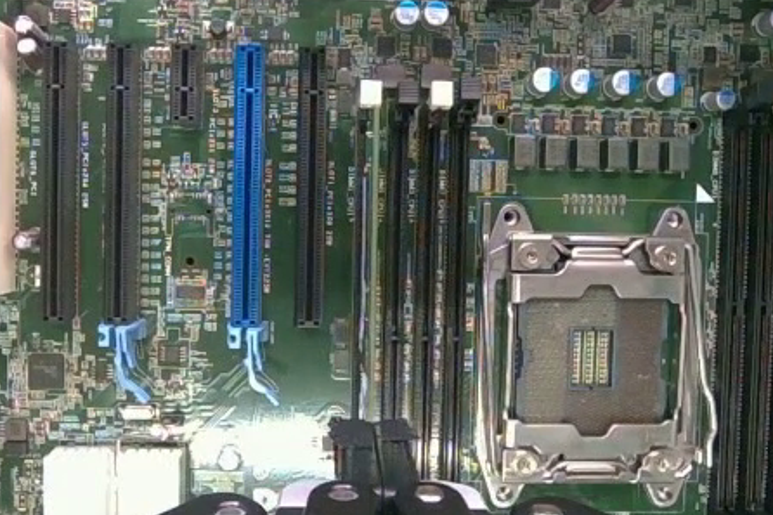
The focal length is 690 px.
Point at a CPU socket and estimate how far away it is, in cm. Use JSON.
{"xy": [593, 385], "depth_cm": 23.0}
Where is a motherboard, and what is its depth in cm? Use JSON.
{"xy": [493, 184], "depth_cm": 22.9}
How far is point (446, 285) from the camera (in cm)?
22.8
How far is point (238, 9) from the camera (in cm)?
22.5
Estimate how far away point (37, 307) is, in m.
0.226
